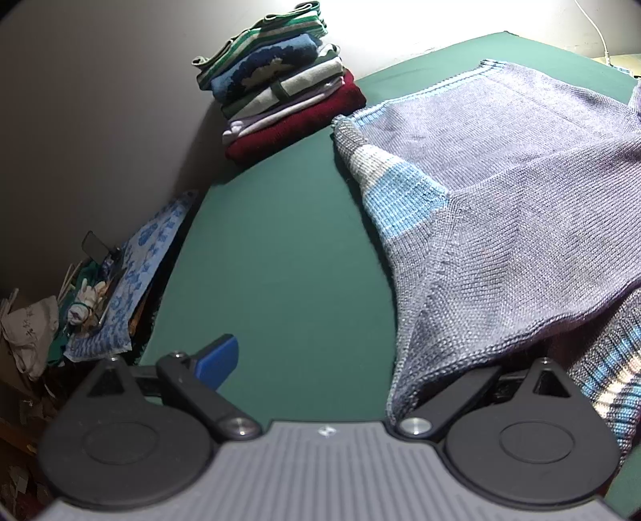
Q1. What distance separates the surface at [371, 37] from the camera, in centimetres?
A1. 53.6 centimetres.

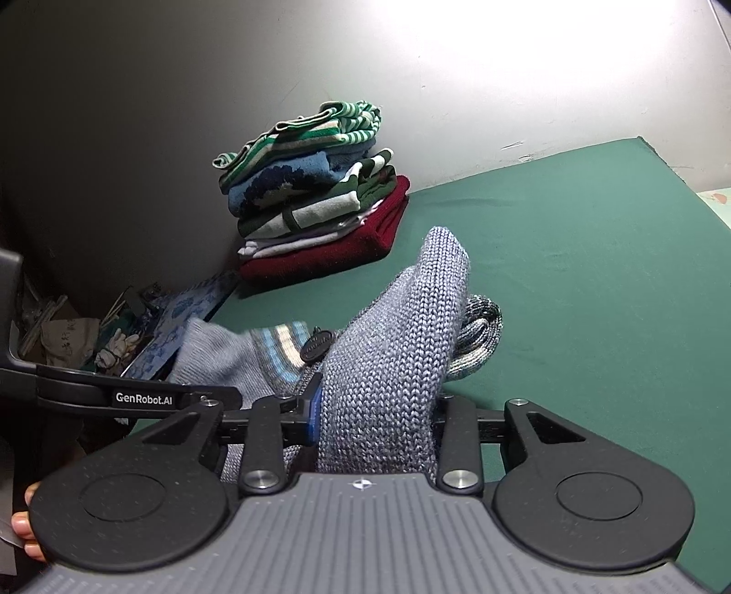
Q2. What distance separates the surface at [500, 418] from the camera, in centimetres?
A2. 8.8 centimetres.

